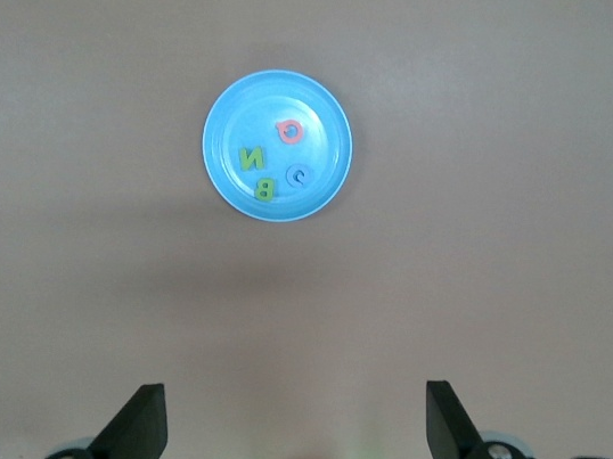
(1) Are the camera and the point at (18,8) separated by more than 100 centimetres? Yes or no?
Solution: No
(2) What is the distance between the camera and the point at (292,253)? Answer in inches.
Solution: Estimated at 25.2 inches.
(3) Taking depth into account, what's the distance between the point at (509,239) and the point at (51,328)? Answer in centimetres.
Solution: I get 69.6 centimetres.
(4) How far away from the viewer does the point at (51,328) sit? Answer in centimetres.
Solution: It's roughly 68.1 centimetres from the lens.
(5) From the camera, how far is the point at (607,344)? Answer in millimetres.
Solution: Roughly 648 millimetres from the viewpoint.
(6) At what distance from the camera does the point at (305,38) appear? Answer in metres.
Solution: Estimated at 0.579 metres.
